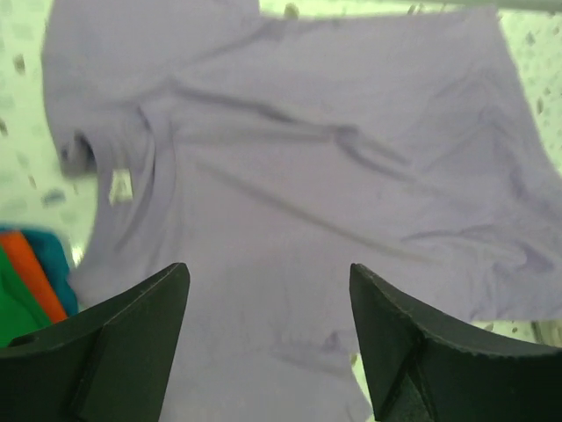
In image coordinates, the gripper lies on the following side of the fabric at [20, 254]: right.
to line up with the gripper, the cloth at [46, 245] should go in the frame to the right.
